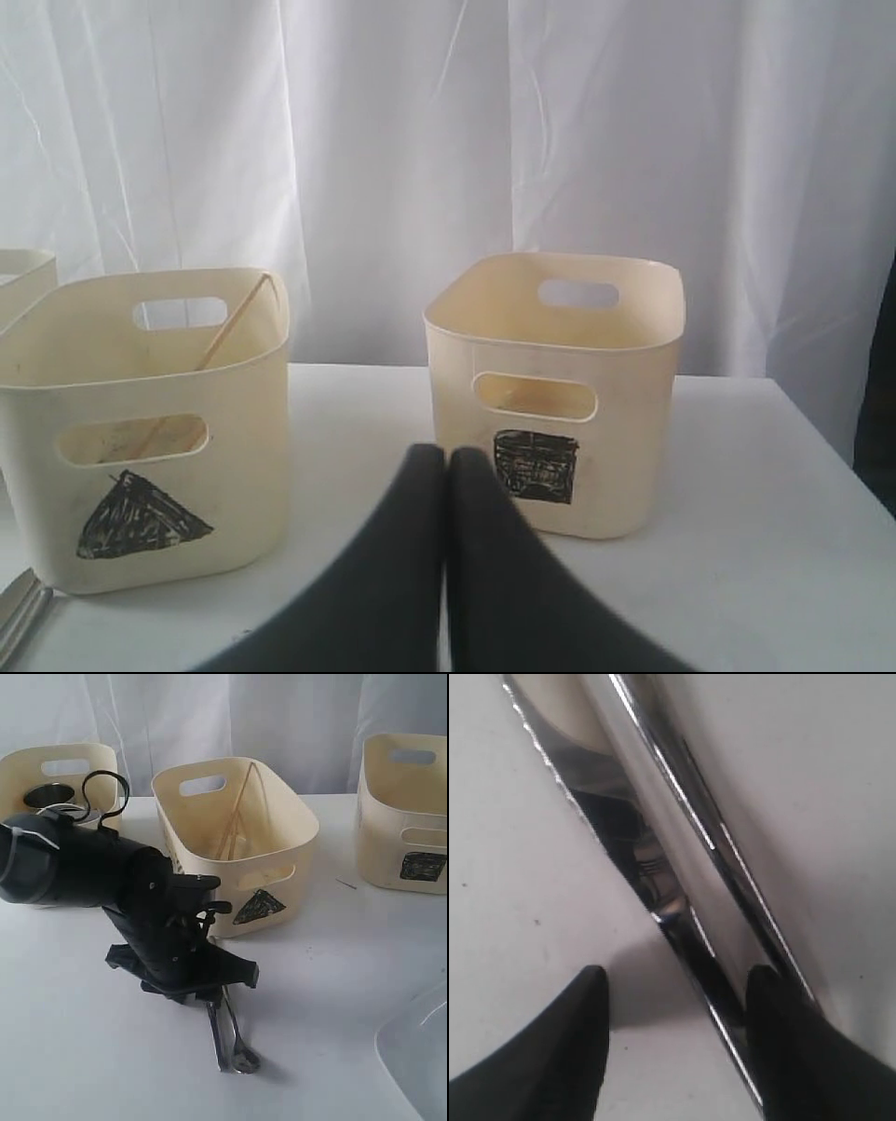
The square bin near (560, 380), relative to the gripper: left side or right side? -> right
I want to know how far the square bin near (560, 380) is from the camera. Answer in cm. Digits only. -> 43.3
